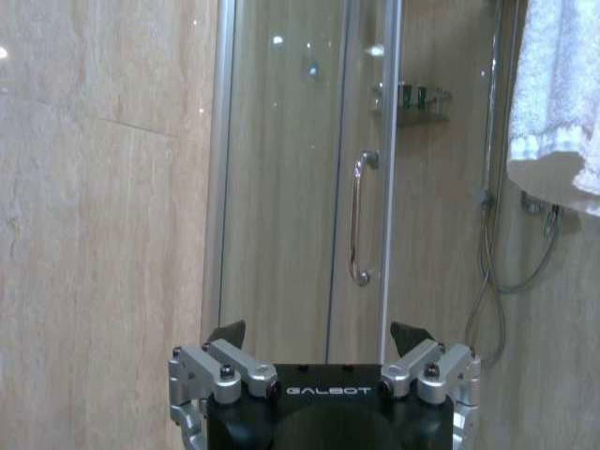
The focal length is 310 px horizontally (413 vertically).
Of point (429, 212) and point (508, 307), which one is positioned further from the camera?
point (429, 212)

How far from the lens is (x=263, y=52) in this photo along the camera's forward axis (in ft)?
2.202

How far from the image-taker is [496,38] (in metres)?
1.001

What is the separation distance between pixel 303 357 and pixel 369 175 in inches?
10.37

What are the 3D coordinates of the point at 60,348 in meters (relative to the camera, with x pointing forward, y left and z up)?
(0.564, 0.453, -0.167)

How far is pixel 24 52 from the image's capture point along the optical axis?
513 millimetres

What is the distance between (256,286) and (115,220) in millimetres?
299

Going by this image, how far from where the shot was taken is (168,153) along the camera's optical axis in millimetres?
670

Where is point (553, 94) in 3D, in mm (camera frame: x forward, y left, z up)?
(271, -223, 90)

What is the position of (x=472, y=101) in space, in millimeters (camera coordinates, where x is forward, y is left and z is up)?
(1041, -579, 326)

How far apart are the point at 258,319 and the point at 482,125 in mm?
886

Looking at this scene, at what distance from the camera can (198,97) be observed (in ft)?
2.319

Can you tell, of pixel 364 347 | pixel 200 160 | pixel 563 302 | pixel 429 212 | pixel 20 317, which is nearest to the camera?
pixel 364 347

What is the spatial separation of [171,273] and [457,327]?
3.036 ft

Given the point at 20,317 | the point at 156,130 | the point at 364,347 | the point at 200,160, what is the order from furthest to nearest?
the point at 200,160
the point at 156,130
the point at 20,317
the point at 364,347

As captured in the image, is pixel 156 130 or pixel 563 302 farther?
pixel 563 302

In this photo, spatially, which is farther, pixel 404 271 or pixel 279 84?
pixel 404 271

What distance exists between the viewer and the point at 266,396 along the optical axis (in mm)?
127

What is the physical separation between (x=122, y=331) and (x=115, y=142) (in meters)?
0.291

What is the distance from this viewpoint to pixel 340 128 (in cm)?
50.6

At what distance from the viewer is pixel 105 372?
0.613 metres

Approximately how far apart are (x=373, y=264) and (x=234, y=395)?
362 mm

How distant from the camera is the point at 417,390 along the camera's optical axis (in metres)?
0.134
